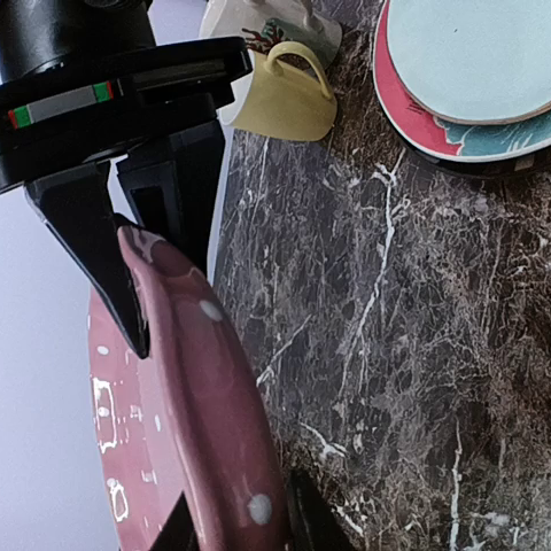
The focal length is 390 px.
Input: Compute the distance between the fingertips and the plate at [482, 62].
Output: 24.5 centimetres
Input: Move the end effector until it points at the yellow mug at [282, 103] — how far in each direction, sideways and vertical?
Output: right by 3.4 centimetres / up by 9.5 centimetres
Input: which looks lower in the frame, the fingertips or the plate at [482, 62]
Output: the fingertips
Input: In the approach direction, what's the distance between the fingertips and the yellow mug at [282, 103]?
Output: 31.4 centimetres
